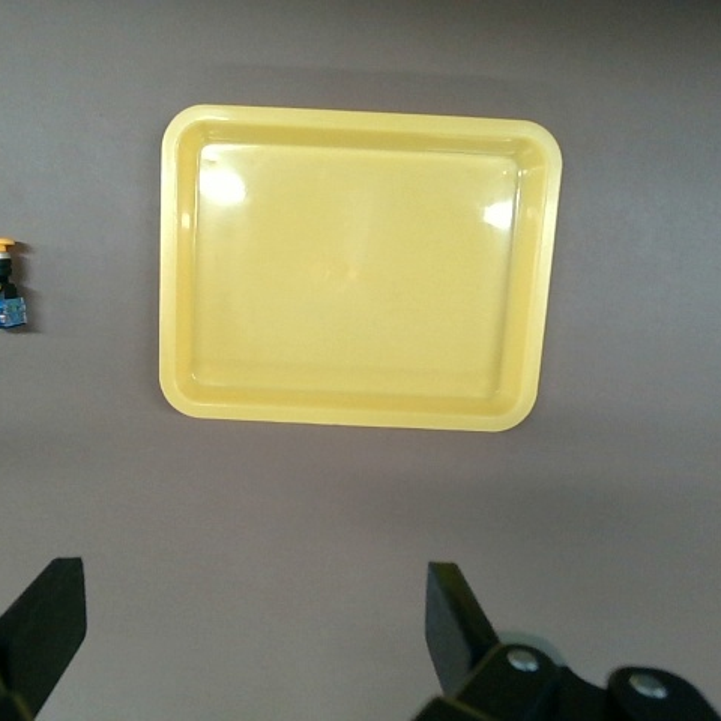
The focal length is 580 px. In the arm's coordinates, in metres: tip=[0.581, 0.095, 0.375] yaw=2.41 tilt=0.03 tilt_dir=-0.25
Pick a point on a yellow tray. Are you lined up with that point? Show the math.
Yellow tray: pixel (358, 259)
Where the gripper would land: (293, 375)
Error right in the image ≈ 0.059 m
Error up in the image ≈ 0.105 m
Image right, in the arm's axes = (cos(yaw), sin(yaw)) = (cos(2.41), sin(2.41)) = (-0.744, 0.668)
Image up, in the arm's axes = (-sin(yaw), cos(yaw)) = (-0.668, -0.744)
Move = error right × image right + error up × image up = 0.059 × (-0.744, 0.668) + 0.105 × (-0.668, -0.744) = (-0.114, -0.039) m
New position = tip + move = (0.581, 0.095) + (-0.114, -0.039) = (0.467, 0.056) m
Length of the move = √((-0.114)² + (-0.039)²) = 0.120 m
Lined up (within 0.02 m)? 0.120 ≥ 0.02, so no
